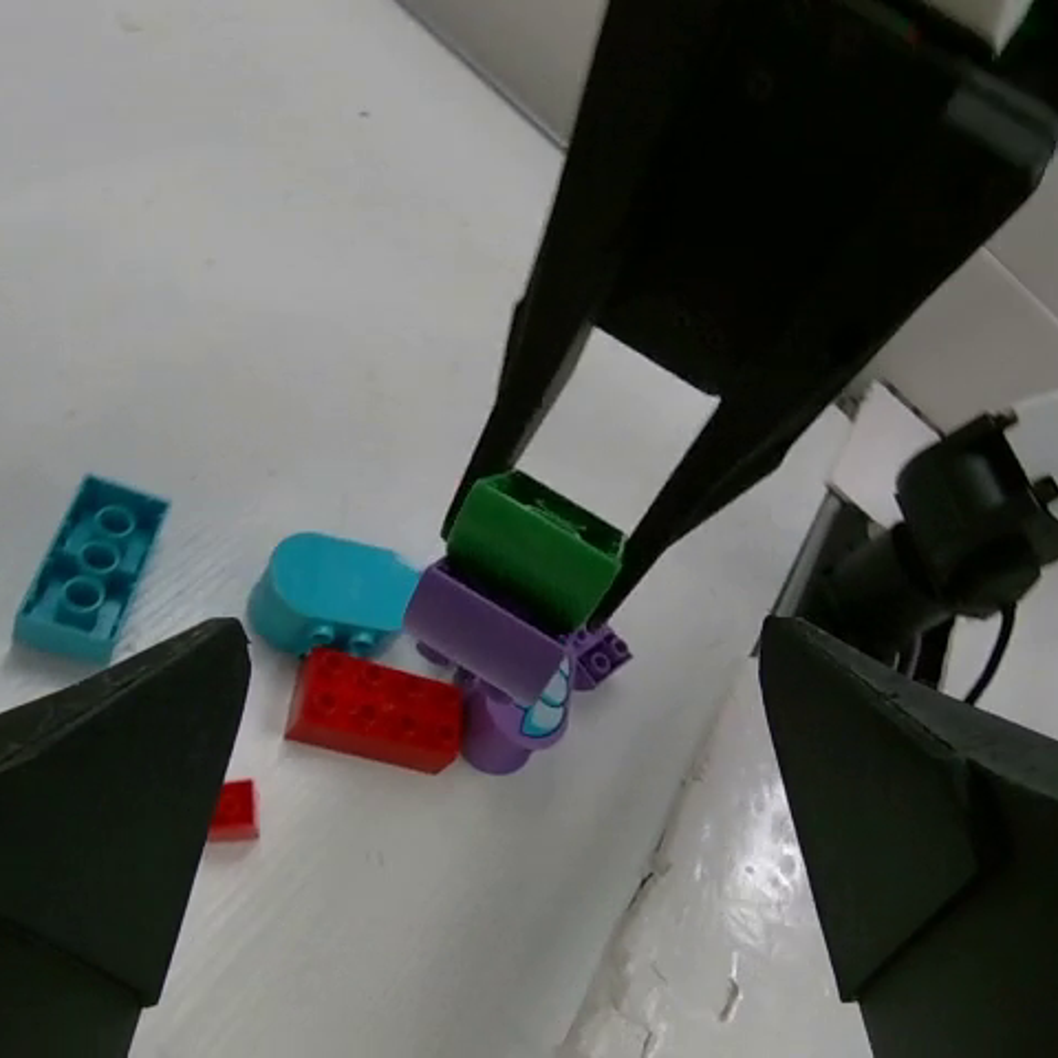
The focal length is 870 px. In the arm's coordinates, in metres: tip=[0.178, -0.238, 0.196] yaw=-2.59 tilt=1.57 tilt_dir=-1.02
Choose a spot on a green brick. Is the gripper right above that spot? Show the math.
Green brick: pixel (547, 556)
Where the gripper would land: (237, 920)
Error right in the picture ≈ 0.011 m
Error up in the picture ≈ 0.022 m
Picture right, in the arm's axes = (cos(yaw), sin(yaw)) = (cos(-2.59), sin(-2.59)) = (-0.852, -0.524)
Picture up, in the arm's axes = (-sin(yaw), cos(yaw)) = (0.524, -0.852)
Move = error right * picture right + error up * picture up = 0.011 * (-0.852, -0.524) + 0.022 * (0.524, -0.852) = (0.002, -0.025) m
Target = tip + move = (0.178, -0.238) + (0.002, -0.025) = (0.180, -0.263) m
Distance to move = sqrt(0.002^2 + (-0.025)^2) = 0.025 m
Lined up (within 0.02 m)? 0.025 >= 0.02, so no
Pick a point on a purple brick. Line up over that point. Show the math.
Purple brick: pixel (452, 618)
Where the gripper would land: (237, 920)
Error right in the picture ≈ 0.001 m
Error up in the picture ≈ 0.016 m
Picture right, in the arm's axes = (cos(yaw), sin(yaw)) = (cos(-2.59), sin(-2.59)) = (-0.852, -0.524)
Picture up, in the arm's axes = (-sin(yaw), cos(yaw)) = (0.524, -0.852)
Move = error right * picture right + error up * picture up = 0.001 * (-0.852, -0.524) + 0.016 * (0.524, -0.852) = (0.008, -0.014) m
Target = tip + move = (0.178, -0.238) + (0.008, -0.014) = (0.186, -0.252) m
Distance to move = sqrt(0.008^2 + (-0.014)^2) = 0.016 m
Lined up to begin with (within 0.02 m)? 0.016 < 0.02, so yes
